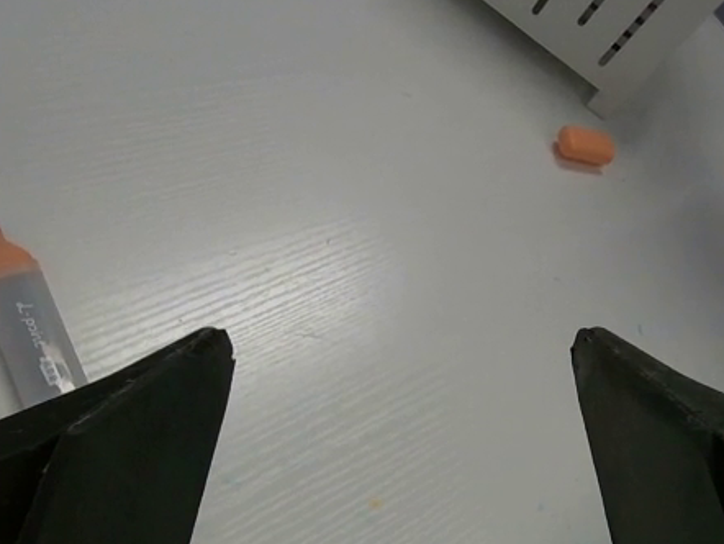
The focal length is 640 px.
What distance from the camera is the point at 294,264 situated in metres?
0.333

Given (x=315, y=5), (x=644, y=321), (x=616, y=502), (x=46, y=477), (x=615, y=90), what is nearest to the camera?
(x=46, y=477)

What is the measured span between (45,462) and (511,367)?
294mm

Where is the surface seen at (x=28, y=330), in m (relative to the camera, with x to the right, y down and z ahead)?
(-0.134, 0.023, 0.271)

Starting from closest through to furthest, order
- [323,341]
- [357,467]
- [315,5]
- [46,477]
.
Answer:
1. [46,477]
2. [357,467]
3. [323,341]
4. [315,5]

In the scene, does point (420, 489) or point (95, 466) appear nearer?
point (95, 466)

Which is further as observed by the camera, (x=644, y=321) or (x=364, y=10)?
(x=364, y=10)

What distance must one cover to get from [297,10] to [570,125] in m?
0.202

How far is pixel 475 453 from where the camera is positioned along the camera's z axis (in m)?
0.318

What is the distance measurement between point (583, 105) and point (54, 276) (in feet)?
1.264

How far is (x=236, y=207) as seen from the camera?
1.103ft

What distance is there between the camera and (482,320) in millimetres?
357

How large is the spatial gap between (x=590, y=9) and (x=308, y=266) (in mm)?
282

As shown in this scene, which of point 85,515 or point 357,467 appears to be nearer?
point 85,515

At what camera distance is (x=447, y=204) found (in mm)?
388

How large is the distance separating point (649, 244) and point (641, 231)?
1.1 centimetres

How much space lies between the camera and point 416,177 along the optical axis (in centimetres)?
38.9

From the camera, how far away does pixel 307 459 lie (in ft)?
0.950

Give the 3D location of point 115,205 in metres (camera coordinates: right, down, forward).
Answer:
(-0.116, -0.031, 0.314)

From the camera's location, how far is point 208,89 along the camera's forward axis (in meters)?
0.365

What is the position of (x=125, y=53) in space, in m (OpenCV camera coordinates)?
(-0.127, -0.118, 0.357)

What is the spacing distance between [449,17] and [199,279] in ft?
0.948

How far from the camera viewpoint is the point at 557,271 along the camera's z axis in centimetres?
39.5
